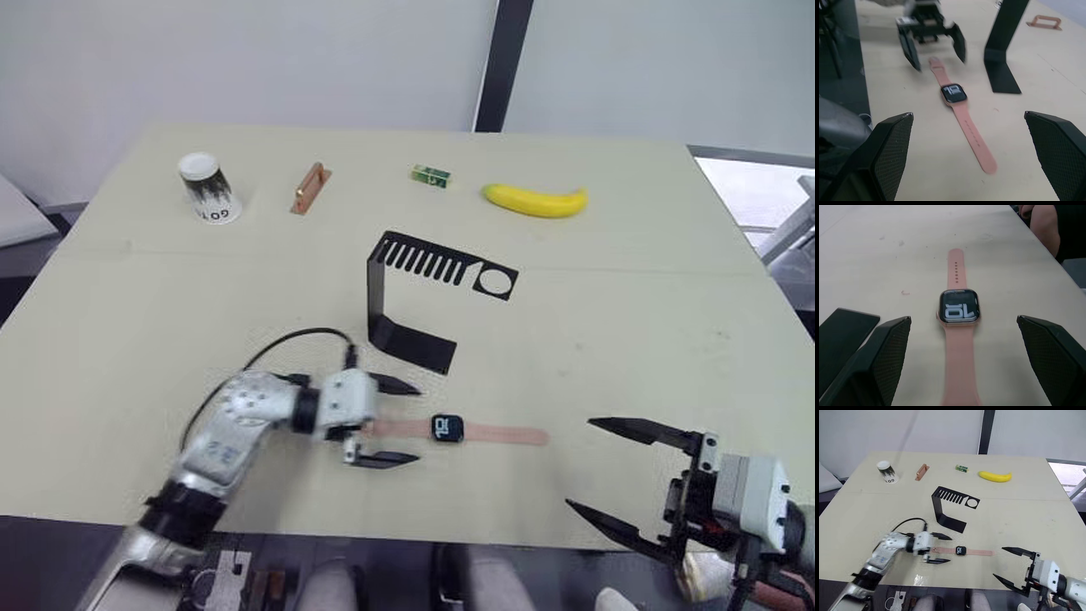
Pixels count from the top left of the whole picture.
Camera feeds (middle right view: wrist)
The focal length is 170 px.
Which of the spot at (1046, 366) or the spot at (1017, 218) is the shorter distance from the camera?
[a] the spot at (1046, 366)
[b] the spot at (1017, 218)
[a]
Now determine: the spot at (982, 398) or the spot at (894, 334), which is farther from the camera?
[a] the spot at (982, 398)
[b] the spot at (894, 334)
[a]
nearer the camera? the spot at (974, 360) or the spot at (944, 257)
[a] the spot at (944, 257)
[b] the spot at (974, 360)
[b]
